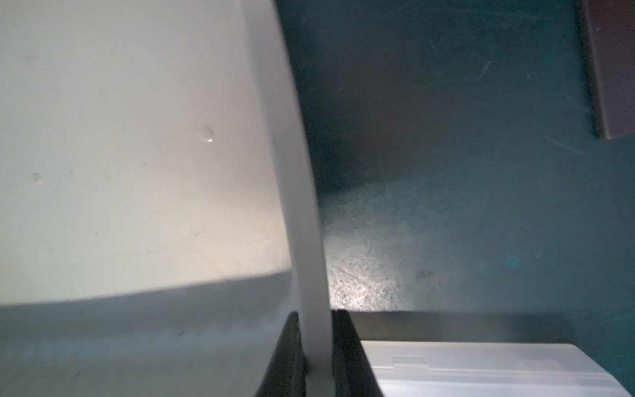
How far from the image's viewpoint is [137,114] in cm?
11.6

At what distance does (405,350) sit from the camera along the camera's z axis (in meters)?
0.143

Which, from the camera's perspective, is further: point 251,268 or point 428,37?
point 251,268

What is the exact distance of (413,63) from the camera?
118 mm

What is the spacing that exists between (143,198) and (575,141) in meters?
0.215

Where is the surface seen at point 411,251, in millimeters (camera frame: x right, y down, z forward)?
(51, 27, 138)

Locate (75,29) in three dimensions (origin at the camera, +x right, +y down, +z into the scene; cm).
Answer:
(-11.3, -7.4, 10.8)

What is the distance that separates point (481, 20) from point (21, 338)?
0.315 m

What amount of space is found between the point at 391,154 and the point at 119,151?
13.9 centimetres

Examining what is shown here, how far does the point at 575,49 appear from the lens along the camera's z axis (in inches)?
4.43

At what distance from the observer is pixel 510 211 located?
0.130 metres

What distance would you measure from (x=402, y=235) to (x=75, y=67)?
182mm

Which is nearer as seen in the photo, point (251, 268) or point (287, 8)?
point (287, 8)

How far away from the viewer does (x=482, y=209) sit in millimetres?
131

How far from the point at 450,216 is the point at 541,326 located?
0.256 feet

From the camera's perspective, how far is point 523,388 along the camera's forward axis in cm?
12.5

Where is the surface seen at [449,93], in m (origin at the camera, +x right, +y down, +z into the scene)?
(0.063, -0.047, 0.120)

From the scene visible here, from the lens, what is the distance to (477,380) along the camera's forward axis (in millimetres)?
127

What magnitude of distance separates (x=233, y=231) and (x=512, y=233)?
14.6 cm

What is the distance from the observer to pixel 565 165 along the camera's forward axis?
123mm
